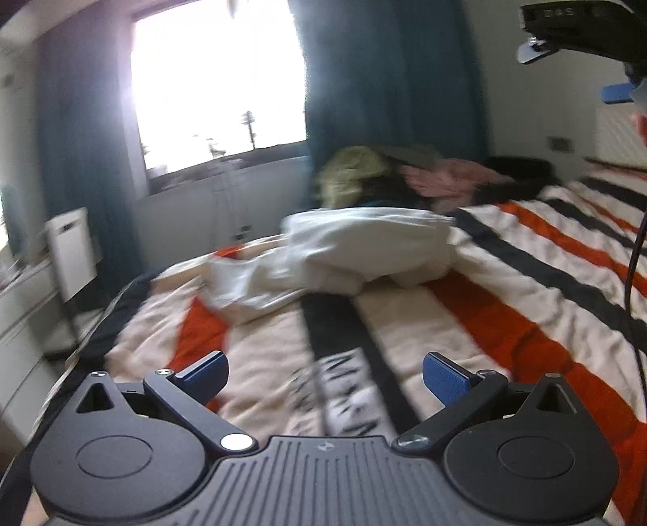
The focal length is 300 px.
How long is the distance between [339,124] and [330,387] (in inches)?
67.29

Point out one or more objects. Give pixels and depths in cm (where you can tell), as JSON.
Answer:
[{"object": "dark cable", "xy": [633, 263]}, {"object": "striped bed cover", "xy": [504, 316], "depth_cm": 36.2}, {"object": "bright window", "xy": [218, 81]}, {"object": "white garment", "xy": [347, 255], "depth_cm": 46.5}, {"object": "white appliance", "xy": [70, 250], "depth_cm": 99.9}]

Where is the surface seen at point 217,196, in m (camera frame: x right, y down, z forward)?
(-0.686, -0.513, 1.720)

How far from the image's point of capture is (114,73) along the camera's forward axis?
1.27 meters

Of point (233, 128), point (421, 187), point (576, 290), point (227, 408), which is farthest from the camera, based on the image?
point (233, 128)

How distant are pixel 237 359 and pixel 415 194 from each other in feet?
4.42

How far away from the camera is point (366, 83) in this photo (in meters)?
1.59

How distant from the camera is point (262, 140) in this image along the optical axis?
5.941 ft

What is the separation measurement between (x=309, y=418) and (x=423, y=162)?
1.60 metres

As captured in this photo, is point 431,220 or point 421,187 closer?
point 431,220

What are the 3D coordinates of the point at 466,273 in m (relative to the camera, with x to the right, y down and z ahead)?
(0.248, -0.010, 0.503)

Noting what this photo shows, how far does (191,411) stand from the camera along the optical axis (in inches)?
2.76

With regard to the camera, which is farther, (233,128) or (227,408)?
(233,128)

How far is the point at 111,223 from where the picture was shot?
157.6 centimetres

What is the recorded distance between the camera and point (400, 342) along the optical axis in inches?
13.67

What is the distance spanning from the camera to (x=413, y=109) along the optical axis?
1708 mm

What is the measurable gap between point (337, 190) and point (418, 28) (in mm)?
1424

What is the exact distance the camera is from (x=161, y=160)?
1709 mm
